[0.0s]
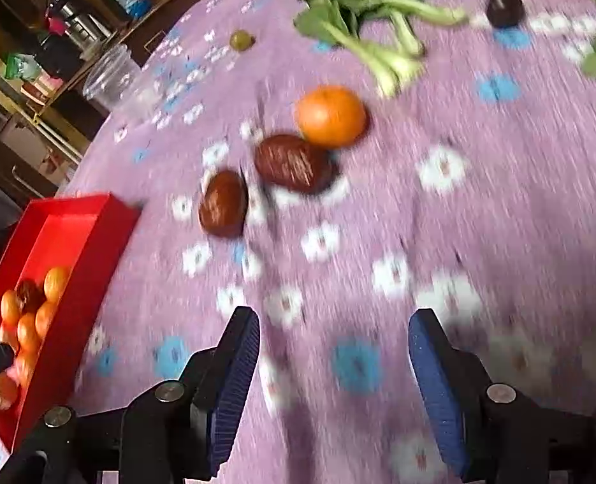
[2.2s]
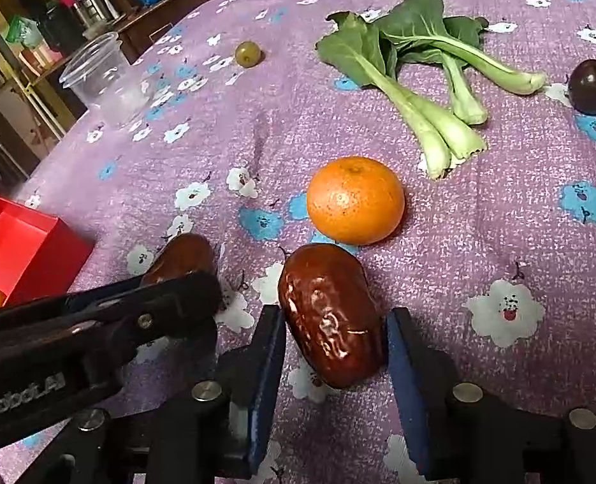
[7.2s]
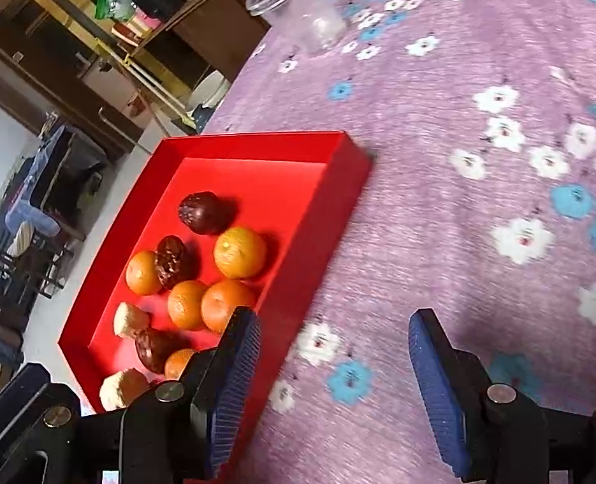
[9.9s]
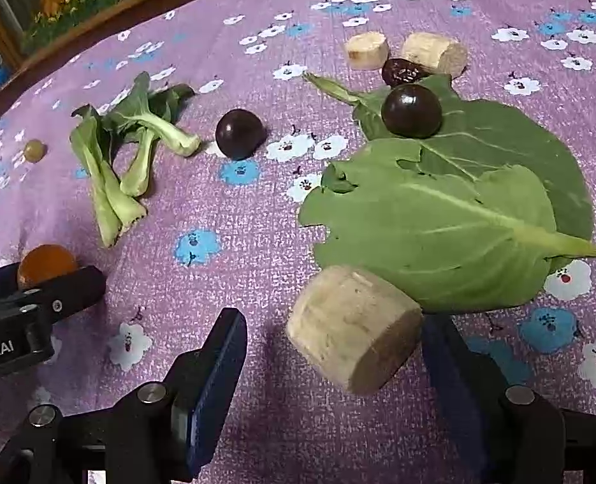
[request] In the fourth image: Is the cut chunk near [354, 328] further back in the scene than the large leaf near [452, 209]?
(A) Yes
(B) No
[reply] (B)
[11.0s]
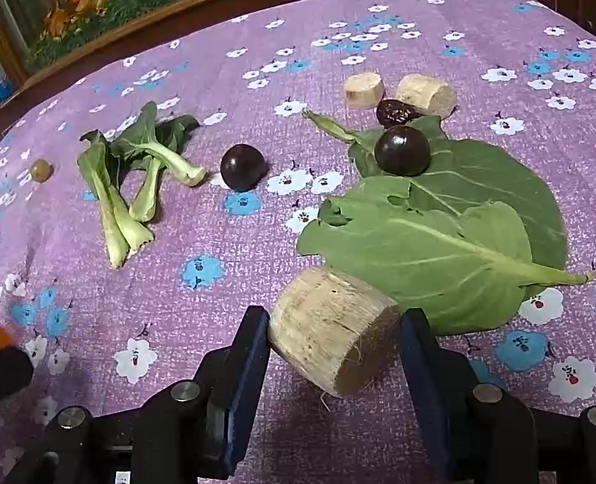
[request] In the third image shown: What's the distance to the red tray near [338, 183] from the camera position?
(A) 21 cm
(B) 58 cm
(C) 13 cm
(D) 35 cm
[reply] (A)
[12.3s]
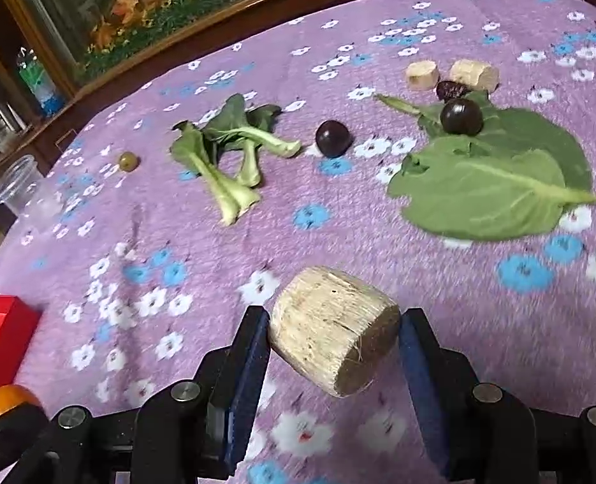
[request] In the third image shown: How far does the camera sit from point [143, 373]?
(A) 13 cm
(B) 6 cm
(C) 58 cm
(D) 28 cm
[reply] (D)
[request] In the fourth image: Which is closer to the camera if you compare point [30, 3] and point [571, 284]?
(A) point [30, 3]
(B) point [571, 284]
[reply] (B)
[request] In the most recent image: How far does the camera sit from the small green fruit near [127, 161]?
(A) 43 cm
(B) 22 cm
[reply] (A)
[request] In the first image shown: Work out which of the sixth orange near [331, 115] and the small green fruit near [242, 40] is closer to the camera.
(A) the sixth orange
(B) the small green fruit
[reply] (A)
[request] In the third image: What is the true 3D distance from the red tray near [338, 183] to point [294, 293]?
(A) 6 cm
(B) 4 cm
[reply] (A)
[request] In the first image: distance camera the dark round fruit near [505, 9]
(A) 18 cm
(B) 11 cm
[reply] (A)
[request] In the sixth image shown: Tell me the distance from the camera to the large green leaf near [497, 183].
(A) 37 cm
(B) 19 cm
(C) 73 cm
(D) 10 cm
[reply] (B)
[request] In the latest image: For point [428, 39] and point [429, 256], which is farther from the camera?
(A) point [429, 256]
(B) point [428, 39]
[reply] (B)
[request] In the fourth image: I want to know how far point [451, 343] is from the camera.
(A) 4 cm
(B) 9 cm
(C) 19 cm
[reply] (B)
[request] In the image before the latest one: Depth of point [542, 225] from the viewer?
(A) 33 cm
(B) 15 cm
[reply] (B)
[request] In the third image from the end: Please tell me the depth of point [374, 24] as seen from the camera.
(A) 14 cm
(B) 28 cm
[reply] (B)
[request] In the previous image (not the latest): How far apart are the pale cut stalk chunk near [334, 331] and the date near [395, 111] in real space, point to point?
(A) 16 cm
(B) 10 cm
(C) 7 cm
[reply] (A)
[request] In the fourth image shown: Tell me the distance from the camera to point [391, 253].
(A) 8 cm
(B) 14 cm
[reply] (B)
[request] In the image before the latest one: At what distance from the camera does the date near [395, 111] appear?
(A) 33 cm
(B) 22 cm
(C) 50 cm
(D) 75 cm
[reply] (B)
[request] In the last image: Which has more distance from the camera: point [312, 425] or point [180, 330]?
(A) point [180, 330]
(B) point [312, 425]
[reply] (A)
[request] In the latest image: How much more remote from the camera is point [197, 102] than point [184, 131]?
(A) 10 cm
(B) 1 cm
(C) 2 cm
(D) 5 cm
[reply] (A)
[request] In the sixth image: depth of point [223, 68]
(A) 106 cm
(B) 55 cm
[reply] (B)
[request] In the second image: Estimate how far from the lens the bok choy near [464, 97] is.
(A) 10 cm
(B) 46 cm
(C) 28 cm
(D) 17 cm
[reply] (D)
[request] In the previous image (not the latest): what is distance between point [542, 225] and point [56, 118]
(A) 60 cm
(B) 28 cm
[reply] (A)
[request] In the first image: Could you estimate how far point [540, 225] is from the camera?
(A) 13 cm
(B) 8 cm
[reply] (A)
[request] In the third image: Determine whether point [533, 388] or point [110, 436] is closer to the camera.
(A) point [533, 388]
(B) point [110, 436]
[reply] (B)
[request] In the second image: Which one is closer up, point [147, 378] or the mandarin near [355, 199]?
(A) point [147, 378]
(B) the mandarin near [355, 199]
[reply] (B)
